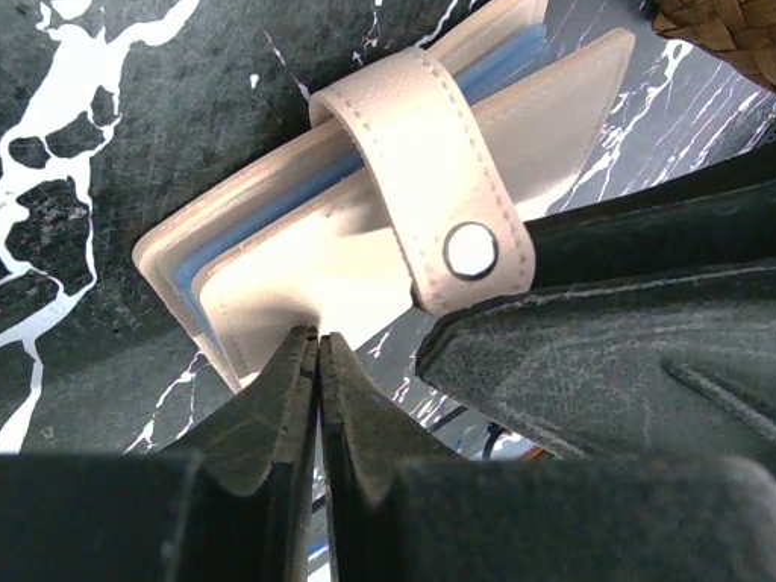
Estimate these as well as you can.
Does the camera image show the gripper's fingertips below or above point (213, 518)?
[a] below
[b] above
[b]
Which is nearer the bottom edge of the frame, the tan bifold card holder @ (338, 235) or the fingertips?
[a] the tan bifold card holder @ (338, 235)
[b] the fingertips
[b]
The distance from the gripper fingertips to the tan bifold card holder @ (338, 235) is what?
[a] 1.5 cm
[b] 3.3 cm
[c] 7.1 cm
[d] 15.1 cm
[b]
